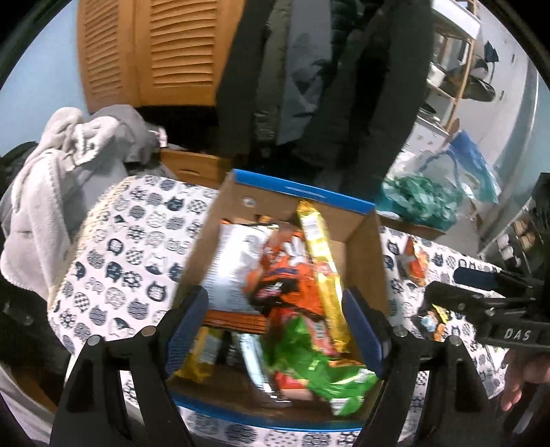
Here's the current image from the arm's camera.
(1) the depth at the cat-print cloth at (130, 261) in inches?
Solution: 12.5
(2) If I'm looking through this camera, how far away is the green bag at (309, 364) in inches?
Solution: 7.2
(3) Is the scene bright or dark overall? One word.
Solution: Bright
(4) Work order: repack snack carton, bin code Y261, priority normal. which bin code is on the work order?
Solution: Bin code Y261
(5) how far the point at (195, 349) from the green bag at (309, 364)
(in inches)
Solution: 4.8
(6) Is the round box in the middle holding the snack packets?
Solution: The box holding the packets is rectangular, not round.
(7) What's the depth to the upright yellow pack at (319, 261) in inches?
Solution: 10.9
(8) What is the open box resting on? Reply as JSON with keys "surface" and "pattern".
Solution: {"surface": "cloth-covered surface", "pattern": "dark cat faces on white"}
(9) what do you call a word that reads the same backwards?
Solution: A word that reads the same in both directions is called a palindrome.
